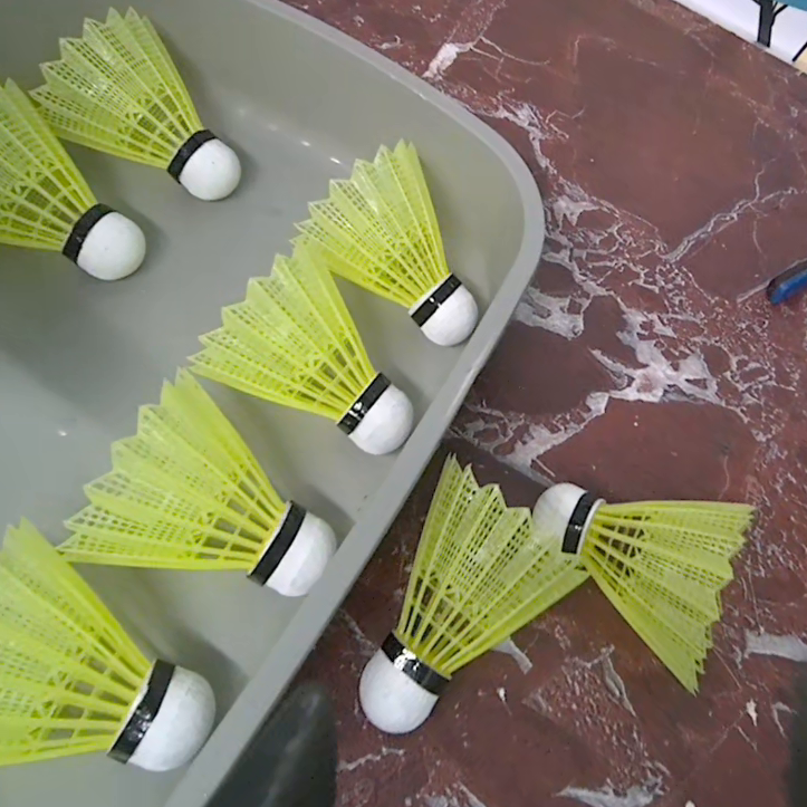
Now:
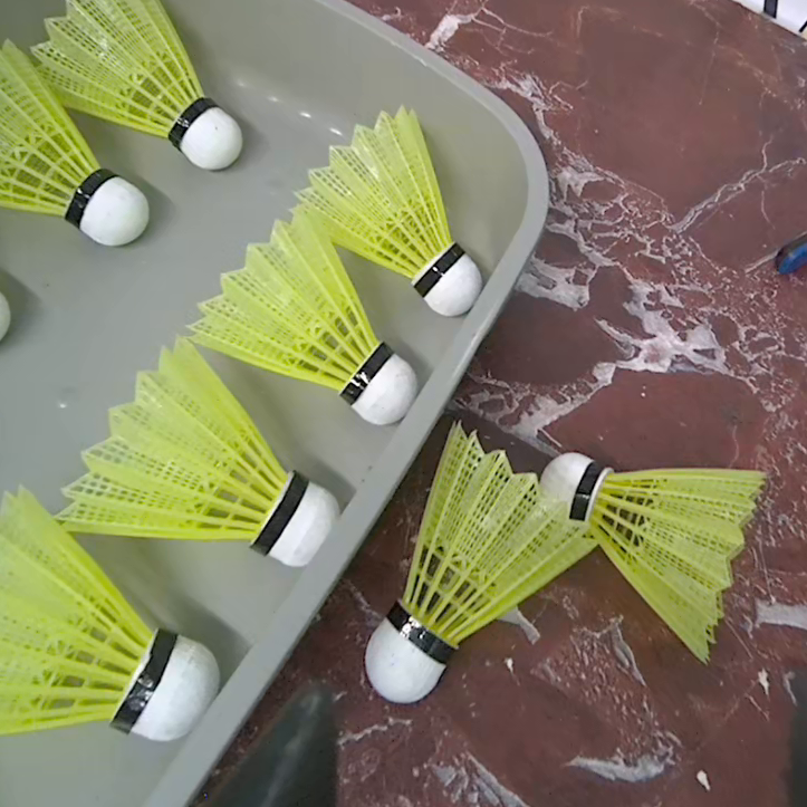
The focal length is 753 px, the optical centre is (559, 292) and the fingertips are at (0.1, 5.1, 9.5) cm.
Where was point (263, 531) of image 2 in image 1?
[261, 562]
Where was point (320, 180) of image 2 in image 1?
[320, 212]
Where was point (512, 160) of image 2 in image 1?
[509, 192]
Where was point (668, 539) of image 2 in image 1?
[658, 572]
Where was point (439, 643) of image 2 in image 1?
[432, 674]
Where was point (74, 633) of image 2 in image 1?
[73, 664]
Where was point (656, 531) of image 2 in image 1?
[647, 563]
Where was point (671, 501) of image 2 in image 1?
[661, 534]
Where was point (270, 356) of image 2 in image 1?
[269, 387]
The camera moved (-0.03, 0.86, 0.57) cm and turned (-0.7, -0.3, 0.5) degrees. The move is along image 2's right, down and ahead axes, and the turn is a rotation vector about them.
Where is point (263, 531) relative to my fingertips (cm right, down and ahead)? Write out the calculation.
Match in image 1: (261, 562)
Lens distortion: small, but non-square pixels can throw off triangulation
Depth by eye ≈ 24.4 cm
Right of the camera ≈ -9.6 cm
Down from the camera ≈ 7.2 cm
Offset = (right, down, depth) - fingertips = (-9.6, 7.2, 24.4) - (0.1, 5.1, 9.5) = (-9.7, 2.1, 14.9) cm
If I closed now, would that point be between the fingertips? no
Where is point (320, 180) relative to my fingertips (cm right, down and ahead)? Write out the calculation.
Match in image 1: (320, 212)
Lens distortion: small, but non-square pixels can throw off triangulation
Depth by eye ≈ 29.8 cm
Right of the camera ≈ -9.5 cm
Down from the camera ≈ -4.1 cm
Offset = (right, down, depth) - fingertips = (-9.5, -4.1, 29.8) - (0.1, 5.1, 9.5) = (-9.6, -9.2, 20.3) cm
If I closed now, would that point be between the fingertips? no
